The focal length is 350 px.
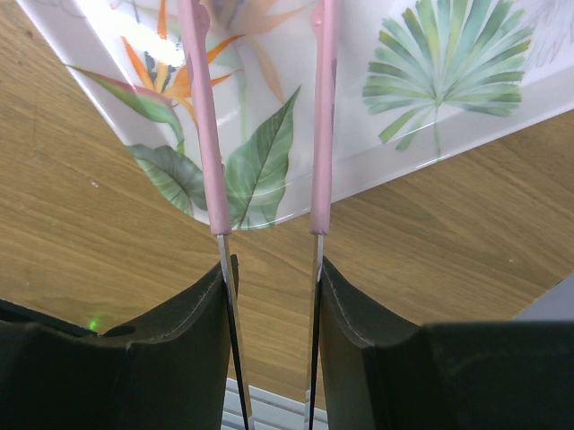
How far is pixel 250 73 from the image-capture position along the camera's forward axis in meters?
0.16

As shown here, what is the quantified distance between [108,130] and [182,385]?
0.485 ft

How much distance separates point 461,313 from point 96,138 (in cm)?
24.9

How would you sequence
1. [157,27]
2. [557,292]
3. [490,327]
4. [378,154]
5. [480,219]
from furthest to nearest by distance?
[557,292], [480,219], [378,154], [157,27], [490,327]

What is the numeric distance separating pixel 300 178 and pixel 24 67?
14.0cm

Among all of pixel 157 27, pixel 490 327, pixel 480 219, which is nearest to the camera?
pixel 490 327

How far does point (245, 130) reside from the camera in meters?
0.17

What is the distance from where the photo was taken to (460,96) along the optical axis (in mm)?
159

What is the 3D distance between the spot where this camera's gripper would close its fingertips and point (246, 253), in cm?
7.0

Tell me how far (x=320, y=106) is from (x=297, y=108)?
5.6 centimetres

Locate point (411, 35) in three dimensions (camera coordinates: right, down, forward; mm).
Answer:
(51, -76, 146)

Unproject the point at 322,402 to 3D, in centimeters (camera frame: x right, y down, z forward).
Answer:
(2.8, 15.6, 29.3)

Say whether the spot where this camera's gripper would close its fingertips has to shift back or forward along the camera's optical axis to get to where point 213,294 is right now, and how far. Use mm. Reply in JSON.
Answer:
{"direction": "back", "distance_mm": 46}

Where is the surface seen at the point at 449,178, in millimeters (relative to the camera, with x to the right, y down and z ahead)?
(86, -20, 187)

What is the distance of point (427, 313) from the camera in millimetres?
239

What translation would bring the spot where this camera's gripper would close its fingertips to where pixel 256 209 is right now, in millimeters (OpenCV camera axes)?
(-11, -24, 36)

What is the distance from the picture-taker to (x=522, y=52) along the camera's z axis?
149 millimetres

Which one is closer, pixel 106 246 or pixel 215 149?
pixel 215 149

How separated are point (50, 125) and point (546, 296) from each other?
12.24 inches

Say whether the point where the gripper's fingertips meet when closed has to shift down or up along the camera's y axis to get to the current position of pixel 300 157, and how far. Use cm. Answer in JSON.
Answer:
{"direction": "up", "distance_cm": 5.0}

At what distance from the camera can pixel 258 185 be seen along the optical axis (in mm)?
187

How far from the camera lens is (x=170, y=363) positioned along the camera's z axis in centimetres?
6.6

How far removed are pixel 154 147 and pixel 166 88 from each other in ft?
0.09

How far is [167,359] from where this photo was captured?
65 mm

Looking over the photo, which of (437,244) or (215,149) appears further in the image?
(437,244)

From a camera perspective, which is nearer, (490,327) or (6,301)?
(490,327)

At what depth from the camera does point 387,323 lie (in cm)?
7.8
